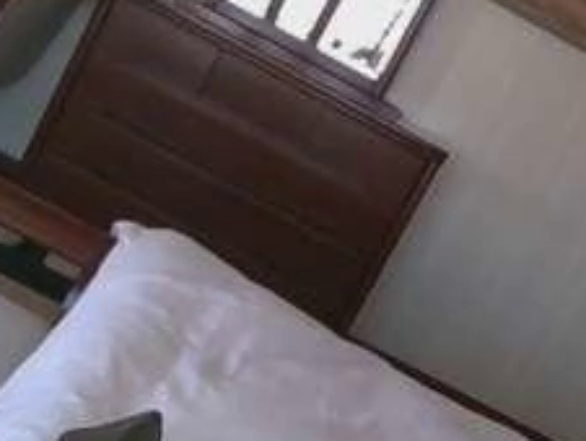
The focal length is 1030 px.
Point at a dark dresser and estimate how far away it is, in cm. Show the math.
Position in the image: (177, 125)
Opposite edges: (65, 73), (394, 238)
Size in the image = √((394 − 65)² + (238 − 73)²) = 368 px
Real size ≈ 111.8 cm
Distance = focal length × real size / size in the image = 1030 × 111.8 / 368 = 312.9 cm
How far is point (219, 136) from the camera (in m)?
3.11
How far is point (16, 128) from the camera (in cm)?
353.8
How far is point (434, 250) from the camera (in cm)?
365.3
